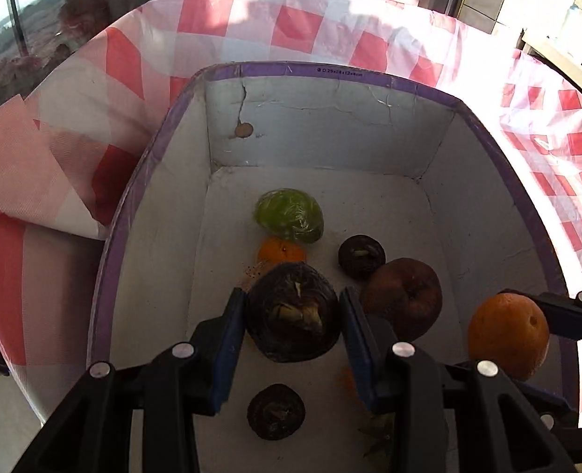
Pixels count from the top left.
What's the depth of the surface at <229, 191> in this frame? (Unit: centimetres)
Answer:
The surface at <229, 191> sits about 27.9 centimetres away.
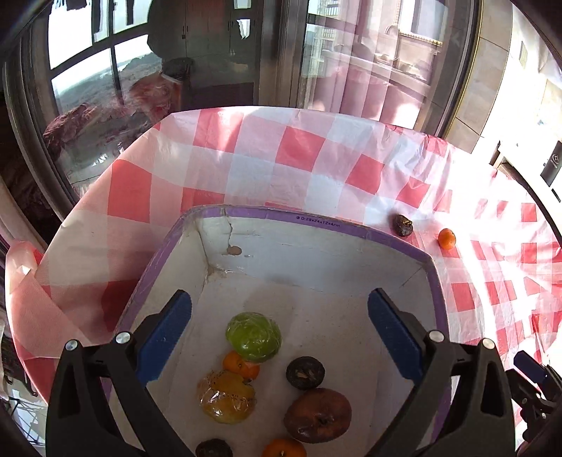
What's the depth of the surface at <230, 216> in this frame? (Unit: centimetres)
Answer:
The surface at <230, 216> sits about 20.0 centimetres away.
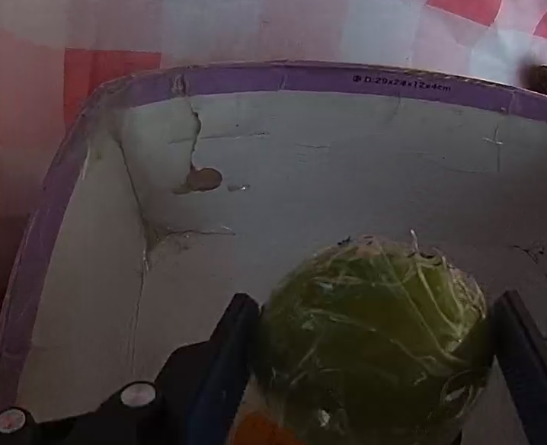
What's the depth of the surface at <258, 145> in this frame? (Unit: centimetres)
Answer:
The surface at <258, 145> sits about 20.7 centimetres away.
